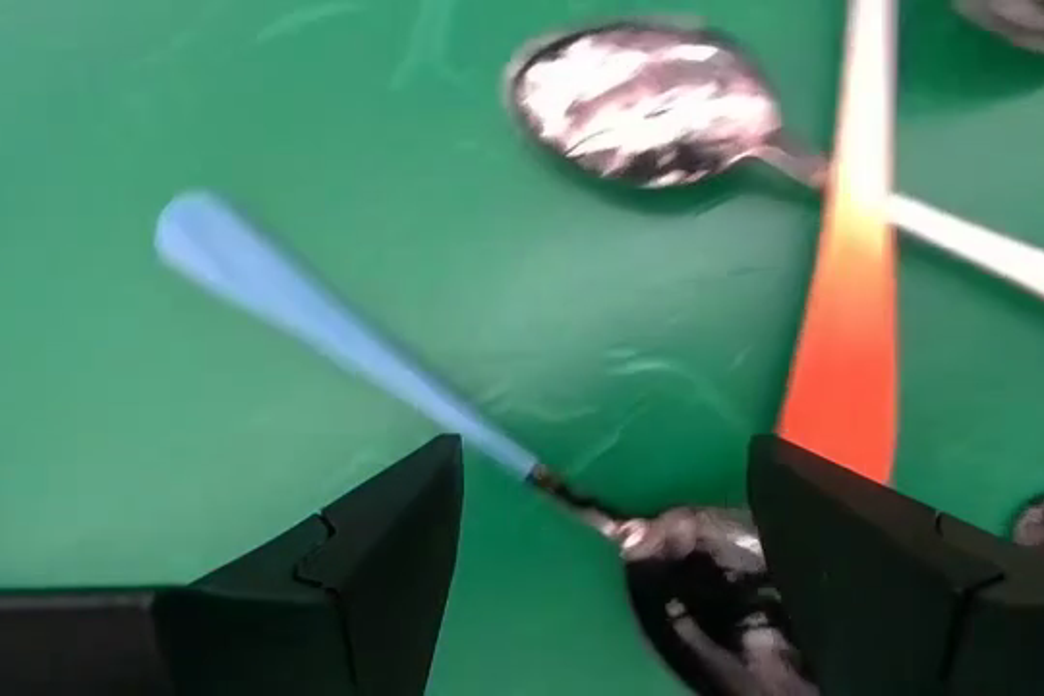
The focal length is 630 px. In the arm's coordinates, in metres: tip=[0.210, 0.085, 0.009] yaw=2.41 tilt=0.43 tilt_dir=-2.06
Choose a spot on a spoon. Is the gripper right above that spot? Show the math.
Spoon: at (638, 95)
Where the gripper would land: (607, 457)
Error right in the image ≈ 0.007 m
Error up in the image ≈ 0.068 m
Image right, in the arm's axes = (cos(yaw), sin(yaw)) = (cos(2.41), sin(2.41)) = (-0.744, 0.668)
Image up, in the arm's axes = (-sin(yaw), cos(yaw)) = (-0.668, -0.744)
Move = error right * image right + error up * image up = 0.007 * (-0.744, 0.668) + 0.068 * (-0.668, -0.744) = (-0.051, -0.046) m
New position = tip + move = (0.210, 0.085) + (-0.051, -0.046) = (0.159, 0.039) m
Distance to move = sqrt((-0.051)^2 + (-0.046)^2) = 0.069 m
Lined up (within 0.02 m)? 0.069 >= 0.02, so no
